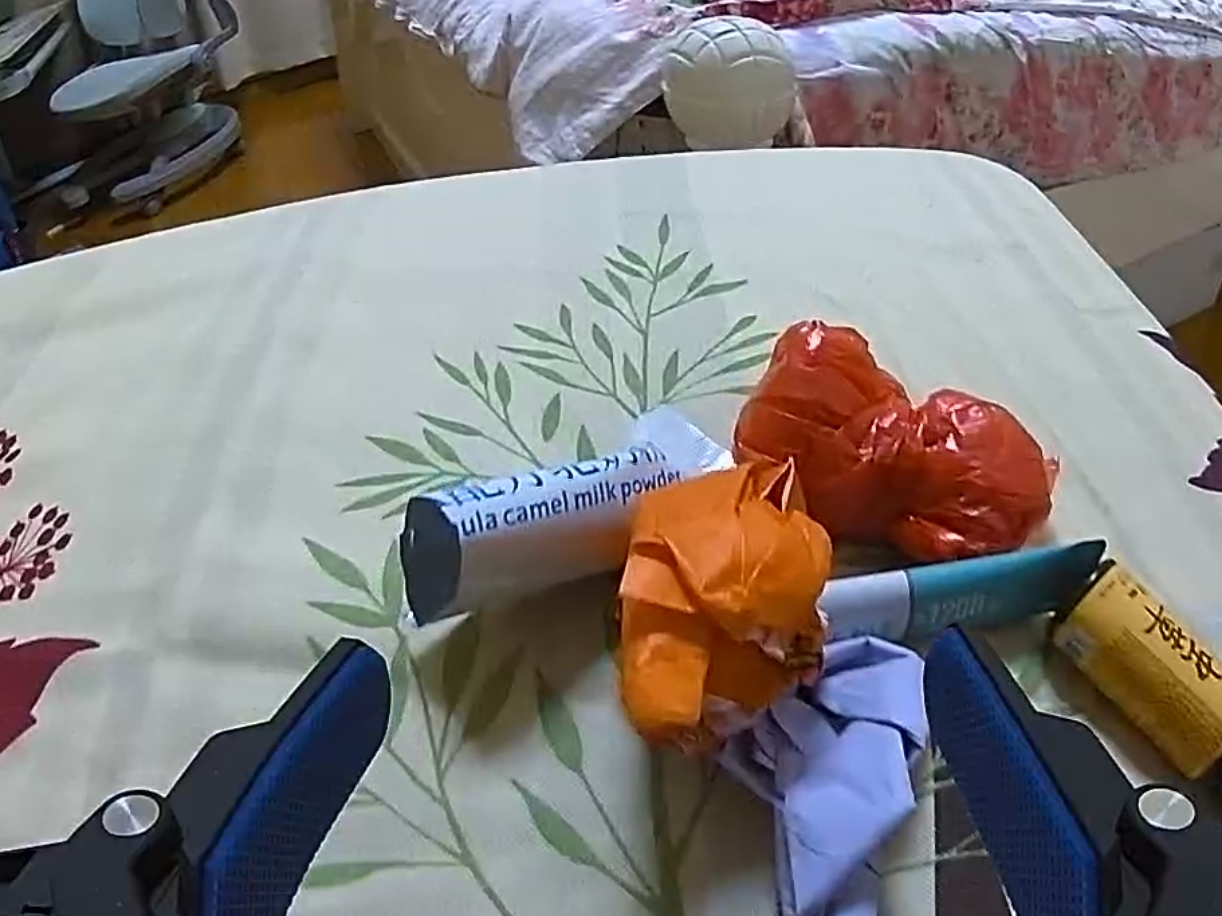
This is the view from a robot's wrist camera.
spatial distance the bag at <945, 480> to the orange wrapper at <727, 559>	0.071 metres
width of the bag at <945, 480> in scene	0.037 metres
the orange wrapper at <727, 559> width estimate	0.031 metres
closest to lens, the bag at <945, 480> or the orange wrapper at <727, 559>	the orange wrapper
